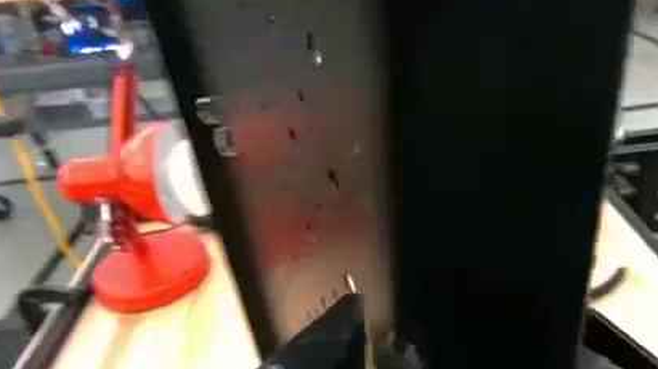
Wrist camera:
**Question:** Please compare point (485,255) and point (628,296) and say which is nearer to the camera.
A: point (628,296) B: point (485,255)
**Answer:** B

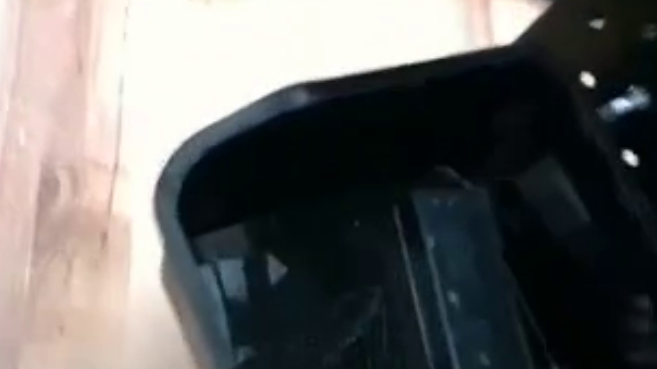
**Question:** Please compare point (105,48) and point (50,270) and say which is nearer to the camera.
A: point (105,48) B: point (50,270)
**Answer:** B

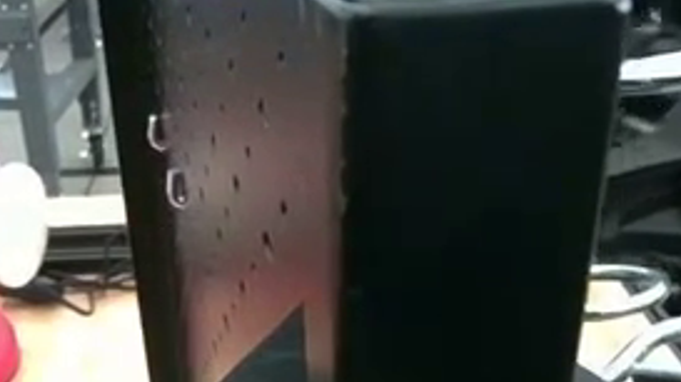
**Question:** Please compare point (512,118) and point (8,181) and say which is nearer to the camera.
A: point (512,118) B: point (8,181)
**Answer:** A

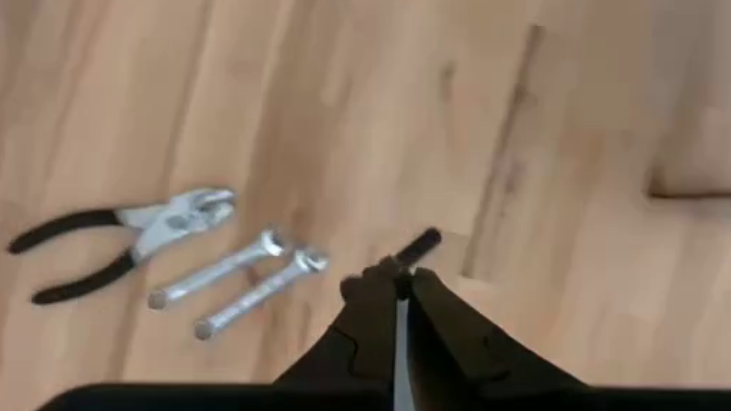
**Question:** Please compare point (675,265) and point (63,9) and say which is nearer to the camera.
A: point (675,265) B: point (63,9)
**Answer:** B

